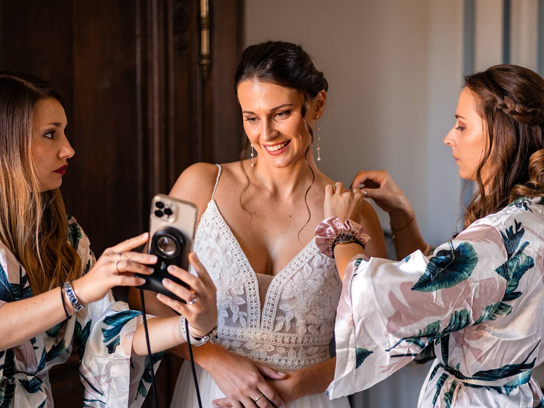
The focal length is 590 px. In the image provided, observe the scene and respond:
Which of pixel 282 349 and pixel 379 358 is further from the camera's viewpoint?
pixel 282 349

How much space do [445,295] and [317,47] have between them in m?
1.35

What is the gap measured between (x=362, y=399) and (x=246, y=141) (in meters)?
1.11

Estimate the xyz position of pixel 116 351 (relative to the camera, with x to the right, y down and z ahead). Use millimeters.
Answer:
(-319, 302, 1203)

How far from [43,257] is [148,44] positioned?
920 mm

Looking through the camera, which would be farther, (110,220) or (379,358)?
(110,220)

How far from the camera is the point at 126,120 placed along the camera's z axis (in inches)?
73.1

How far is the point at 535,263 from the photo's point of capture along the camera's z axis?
3.54 feet

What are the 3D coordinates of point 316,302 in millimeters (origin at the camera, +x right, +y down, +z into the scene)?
(108, 240, 1429)

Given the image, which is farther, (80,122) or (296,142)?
(80,122)

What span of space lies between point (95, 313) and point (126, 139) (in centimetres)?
75

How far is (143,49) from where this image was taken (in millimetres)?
1850

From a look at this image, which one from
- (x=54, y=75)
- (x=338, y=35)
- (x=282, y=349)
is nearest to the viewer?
(x=282, y=349)

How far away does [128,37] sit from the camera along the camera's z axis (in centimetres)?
183

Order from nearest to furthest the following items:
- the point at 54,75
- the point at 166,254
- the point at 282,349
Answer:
the point at 166,254, the point at 282,349, the point at 54,75

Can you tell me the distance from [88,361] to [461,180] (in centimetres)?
150

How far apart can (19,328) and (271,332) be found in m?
0.61

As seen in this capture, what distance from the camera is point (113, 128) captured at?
6.02ft

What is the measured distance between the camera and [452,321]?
3.45ft

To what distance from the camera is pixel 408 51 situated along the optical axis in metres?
2.26

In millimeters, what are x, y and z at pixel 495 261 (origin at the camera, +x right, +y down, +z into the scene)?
(395, 102, 1046)

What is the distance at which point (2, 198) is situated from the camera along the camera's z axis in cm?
112

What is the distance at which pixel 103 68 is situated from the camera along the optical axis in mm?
1797
